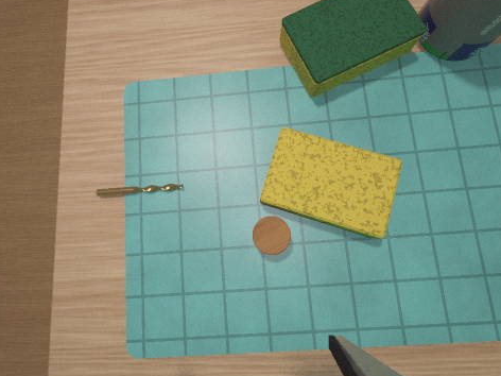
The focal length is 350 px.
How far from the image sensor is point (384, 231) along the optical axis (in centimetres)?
28.2

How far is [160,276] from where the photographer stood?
308mm

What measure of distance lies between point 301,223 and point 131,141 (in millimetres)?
175

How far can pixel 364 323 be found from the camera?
0.301m

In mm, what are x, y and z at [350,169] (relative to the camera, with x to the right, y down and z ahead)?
(81, -16, 289)

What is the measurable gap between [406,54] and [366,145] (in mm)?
97

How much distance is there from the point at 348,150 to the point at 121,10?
26.9cm

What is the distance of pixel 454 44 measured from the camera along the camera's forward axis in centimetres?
30.0

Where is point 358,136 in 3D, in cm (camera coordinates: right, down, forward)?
(9.7, -4.7, 32.0)

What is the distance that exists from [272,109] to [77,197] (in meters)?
0.199

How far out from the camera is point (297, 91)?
32.7 centimetres

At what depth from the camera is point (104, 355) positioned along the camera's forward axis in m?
0.303

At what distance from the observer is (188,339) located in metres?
0.301

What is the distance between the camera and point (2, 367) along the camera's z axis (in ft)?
3.233

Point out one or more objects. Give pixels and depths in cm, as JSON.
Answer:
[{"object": "sponge", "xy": [331, 183], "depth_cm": 28.7}, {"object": "cylinder", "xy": [270, 234], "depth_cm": 28.6}]
